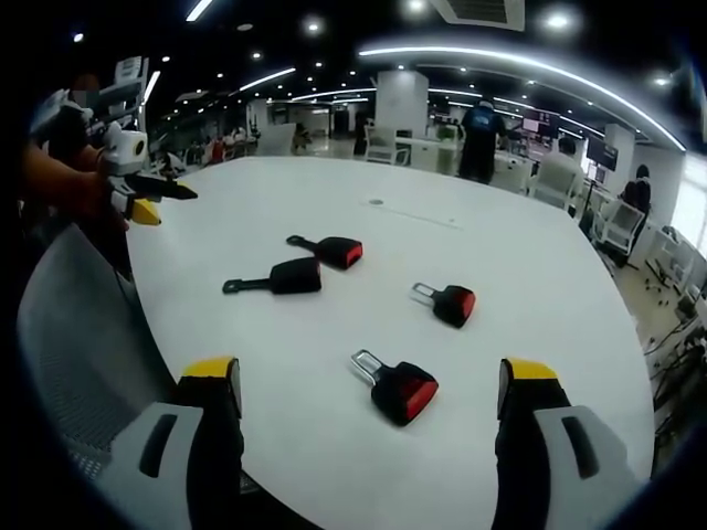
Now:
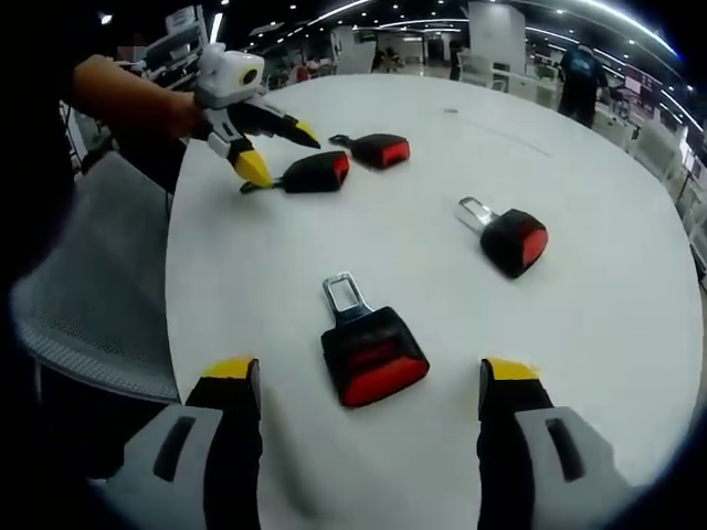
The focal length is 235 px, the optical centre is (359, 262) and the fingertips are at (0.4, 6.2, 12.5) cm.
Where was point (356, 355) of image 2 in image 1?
[403, 386]
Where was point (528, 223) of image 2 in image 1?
[461, 292]
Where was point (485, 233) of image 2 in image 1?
[436, 305]
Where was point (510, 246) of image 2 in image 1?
[455, 309]
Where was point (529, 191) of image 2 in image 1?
[455, 266]
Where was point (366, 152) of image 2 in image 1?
[331, 256]
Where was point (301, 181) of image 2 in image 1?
[287, 285]
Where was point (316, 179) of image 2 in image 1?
[301, 283]
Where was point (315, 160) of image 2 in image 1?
[297, 266]
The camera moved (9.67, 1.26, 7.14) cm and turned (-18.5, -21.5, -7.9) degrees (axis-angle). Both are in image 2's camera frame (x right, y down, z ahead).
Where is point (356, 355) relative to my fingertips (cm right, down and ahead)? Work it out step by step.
In image 1: (403, 386)
Lens distortion: large, but it has little effect on this depth
Without the rotation = (403, 386) rotated by (18.5, 21.5, 7.9) degrees = (481, 321)
Parallax in x = 481 - 356 = 125 px
Pixels from centre = 481 - 359 = 122 px
Depth = (focal length * move right - pixels from centre * move ahead) / parallax = (235 * 9.67 - 122 * 7.14) / 125 = (2272.45 - 871.08) / 125 = 1401.37 / 125 = 11.2 cm
Right of the camera ~ -0.2 cm
Down from the camera ~ 4.7 cm
From the fingertips = (right, down, depth) - fingertips = (-0.2, 4.7, 11.2) - (0.4, 6.2, 12.5) = (-0.6, -1.5, -1.3) cm
Would the fingertips close on that exact spot? maybe
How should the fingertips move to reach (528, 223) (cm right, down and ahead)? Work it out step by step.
In image 1: (461, 292)
Lens distortion: too large to triangulate
Estimated depth ~ 14.9 cm
Right of the camera ~ 13.4 cm
Down from the camera ~ -3.1 cm
From the fingertips = (right, down, depth) - fingertips = (13.4, -3.1, 14.9) - (0.4, 6.2, 12.5) = (13.0, -9.3, 2.4) cm
Would the fingertips close on that exact spot? no
